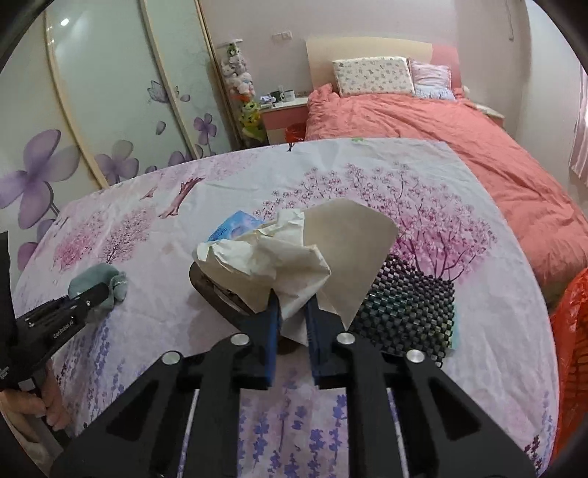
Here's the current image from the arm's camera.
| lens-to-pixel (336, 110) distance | 123 centimetres. |
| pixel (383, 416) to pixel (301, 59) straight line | 225 centimetres. |
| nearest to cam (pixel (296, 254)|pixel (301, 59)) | Pixel (296, 254). |
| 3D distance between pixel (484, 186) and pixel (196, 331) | 92 centimetres. |
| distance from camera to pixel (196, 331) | 16 centimetres. |
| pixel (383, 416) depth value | 4 centimetres. |
